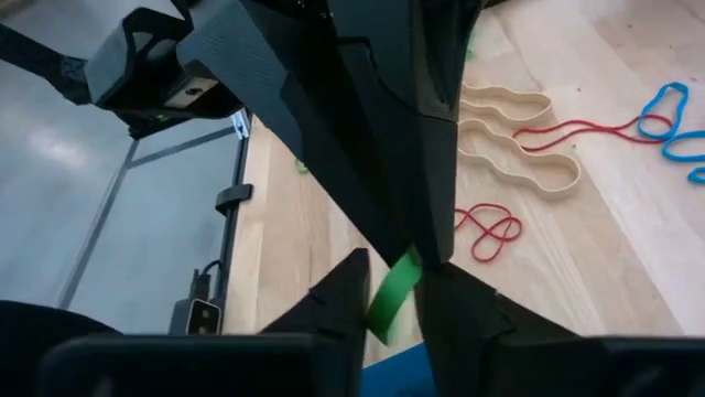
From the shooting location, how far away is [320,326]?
0.060 metres

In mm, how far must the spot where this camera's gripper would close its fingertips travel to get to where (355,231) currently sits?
306

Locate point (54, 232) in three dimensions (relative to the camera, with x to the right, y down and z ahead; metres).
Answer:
(-1.824, 0.191, 2.144)

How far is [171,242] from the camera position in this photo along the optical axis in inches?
68.58

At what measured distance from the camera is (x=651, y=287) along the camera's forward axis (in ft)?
0.926

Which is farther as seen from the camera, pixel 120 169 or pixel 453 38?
pixel 120 169

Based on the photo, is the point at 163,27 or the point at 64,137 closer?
the point at 163,27

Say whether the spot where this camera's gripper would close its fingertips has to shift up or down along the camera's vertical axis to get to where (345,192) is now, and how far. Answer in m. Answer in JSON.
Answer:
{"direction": "up", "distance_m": 0.020}

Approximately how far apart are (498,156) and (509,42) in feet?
0.658

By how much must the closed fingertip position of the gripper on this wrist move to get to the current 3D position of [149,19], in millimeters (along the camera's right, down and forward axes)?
(-75, -75, 1)

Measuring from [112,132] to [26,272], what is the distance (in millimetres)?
1088

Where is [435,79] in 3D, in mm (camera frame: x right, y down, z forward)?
(18, -26, 77)

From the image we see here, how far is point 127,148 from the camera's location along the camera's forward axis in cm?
239.9

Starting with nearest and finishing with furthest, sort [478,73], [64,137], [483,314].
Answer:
[483,314] → [478,73] → [64,137]

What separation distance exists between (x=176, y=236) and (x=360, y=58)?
1901 millimetres

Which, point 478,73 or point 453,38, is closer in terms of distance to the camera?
point 453,38

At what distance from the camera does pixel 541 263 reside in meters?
0.322

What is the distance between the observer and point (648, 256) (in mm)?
295

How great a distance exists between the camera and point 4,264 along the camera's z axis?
2135 mm

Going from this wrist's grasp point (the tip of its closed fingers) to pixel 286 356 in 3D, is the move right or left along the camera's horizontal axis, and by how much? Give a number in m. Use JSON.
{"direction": "left", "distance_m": 0.017}

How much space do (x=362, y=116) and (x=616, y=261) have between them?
1.038 feet

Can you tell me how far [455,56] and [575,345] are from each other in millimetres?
64

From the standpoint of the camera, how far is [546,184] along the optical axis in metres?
0.361

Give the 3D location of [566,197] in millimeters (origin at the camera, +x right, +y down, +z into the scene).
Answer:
(208, -3, 346)

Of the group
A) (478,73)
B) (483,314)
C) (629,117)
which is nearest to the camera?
(483,314)

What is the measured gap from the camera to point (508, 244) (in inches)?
13.47

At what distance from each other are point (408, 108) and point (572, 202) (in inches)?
13.26
